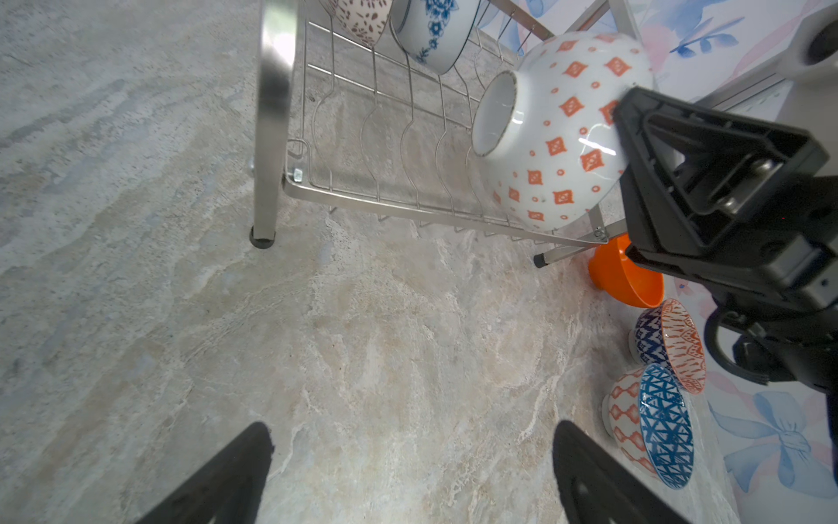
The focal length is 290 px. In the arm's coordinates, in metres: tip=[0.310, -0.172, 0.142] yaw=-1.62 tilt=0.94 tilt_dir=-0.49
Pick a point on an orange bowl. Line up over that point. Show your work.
Orange bowl: at (635, 295)
Spot straight below the gripper: (317, 405)
Offset right in the picture ~ 0.356 m
Offset up in the picture ~ 0.105 m
Picture right, in the arm's axes = (cos(yaw), sin(yaw)) = (cos(-1.62), sin(-1.62)) = (-0.049, -0.999)
Picture up, in the arm's axes = (-sin(yaw), cos(yaw)) = (0.999, -0.049)
Move = offset right * picture right + offset up * picture up = 0.356 * (-0.049, -0.999) + 0.105 * (0.999, -0.049) = (0.087, -0.361) m
Goal = tip + move = (0.310, -0.172) + (0.087, -0.361) = (0.397, -0.533) m
Distance to move = sqrt(0.087**2 + (-0.361)**2) = 0.371 m
Already lined up (within 0.02 m)? 0.371 >= 0.02, so no
